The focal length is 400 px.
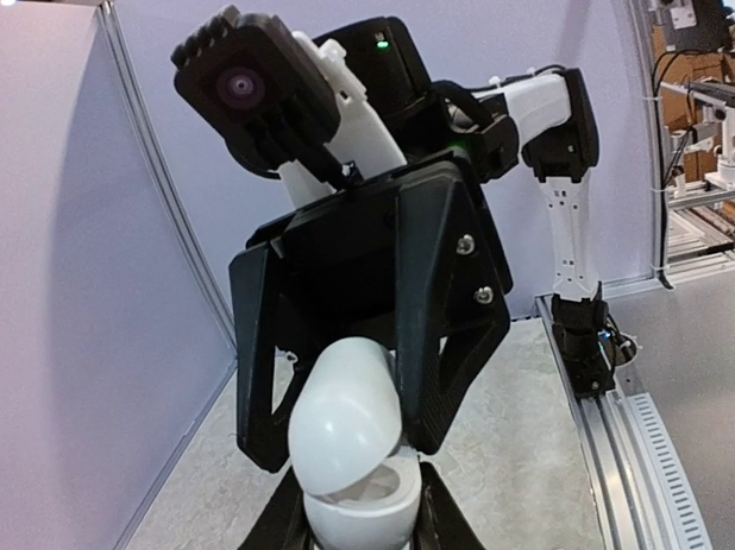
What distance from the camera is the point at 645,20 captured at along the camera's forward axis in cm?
51.3

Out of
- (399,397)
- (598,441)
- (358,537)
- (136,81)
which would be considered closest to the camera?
(358,537)

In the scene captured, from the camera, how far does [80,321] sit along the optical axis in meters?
0.577

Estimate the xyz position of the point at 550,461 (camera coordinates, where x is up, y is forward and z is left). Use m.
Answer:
(-0.253, 0.472, -0.248)

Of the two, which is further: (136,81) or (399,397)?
(136,81)

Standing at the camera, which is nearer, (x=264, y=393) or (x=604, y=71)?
(x=264, y=393)

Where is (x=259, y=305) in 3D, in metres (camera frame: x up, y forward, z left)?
(-0.010, 0.131, 0.036)

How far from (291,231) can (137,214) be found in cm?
77.1

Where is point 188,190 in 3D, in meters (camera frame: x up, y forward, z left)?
(0.193, 0.849, 0.408)

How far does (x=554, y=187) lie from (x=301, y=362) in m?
0.427

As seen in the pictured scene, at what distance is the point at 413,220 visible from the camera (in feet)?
0.390

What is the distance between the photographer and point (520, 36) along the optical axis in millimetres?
598

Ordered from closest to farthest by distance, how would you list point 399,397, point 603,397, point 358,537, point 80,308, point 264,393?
point 358,537 < point 399,397 < point 264,393 < point 603,397 < point 80,308

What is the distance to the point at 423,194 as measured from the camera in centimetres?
12.3

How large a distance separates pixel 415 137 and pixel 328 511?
0.203 meters

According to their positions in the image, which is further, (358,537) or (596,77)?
(596,77)

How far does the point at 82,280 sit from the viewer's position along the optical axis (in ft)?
1.955

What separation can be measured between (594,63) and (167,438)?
110.0cm

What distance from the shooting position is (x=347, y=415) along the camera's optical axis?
79 millimetres

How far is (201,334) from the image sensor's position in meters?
0.897

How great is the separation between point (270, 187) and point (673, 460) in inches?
33.52

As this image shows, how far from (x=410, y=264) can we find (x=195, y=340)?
879 millimetres

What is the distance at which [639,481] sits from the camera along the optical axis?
38.6 centimetres
